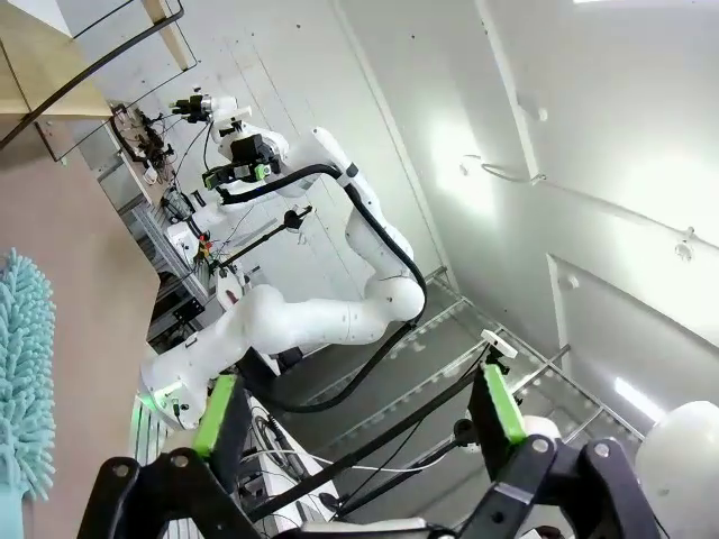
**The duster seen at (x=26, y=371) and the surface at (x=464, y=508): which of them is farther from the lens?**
The surface at (x=464, y=508)

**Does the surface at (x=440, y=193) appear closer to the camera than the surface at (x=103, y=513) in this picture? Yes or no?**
No

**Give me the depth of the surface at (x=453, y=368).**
3.45 m

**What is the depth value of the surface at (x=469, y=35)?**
2.06 m

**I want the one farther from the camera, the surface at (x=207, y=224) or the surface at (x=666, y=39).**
The surface at (x=207, y=224)

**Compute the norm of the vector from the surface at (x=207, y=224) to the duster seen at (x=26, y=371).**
1.73 m

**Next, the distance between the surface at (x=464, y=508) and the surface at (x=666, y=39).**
2.82 m

